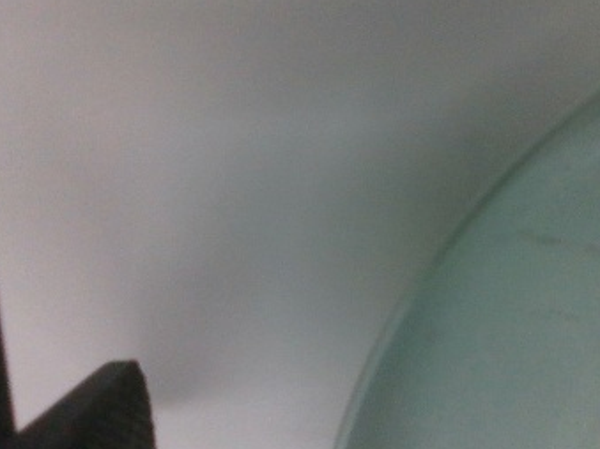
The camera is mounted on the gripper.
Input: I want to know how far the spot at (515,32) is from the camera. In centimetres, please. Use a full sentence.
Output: From the viewpoint of this photo, the spot at (515,32) is 11.8cm away.
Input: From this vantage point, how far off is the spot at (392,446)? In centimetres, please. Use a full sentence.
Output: The spot at (392,446) lies at roughly 13.6cm from the camera.
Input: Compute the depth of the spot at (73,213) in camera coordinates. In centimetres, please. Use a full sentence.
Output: The distance from the camera to the spot at (73,213) is 13.4cm.
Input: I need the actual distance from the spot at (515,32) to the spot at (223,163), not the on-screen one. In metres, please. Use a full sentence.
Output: distance from the spot at (515,32) to the spot at (223,163) is roughly 0.049m
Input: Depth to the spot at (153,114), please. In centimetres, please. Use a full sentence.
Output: The camera sees the spot at (153,114) at a depth of 12.7cm.
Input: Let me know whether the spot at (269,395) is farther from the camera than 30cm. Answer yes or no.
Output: No
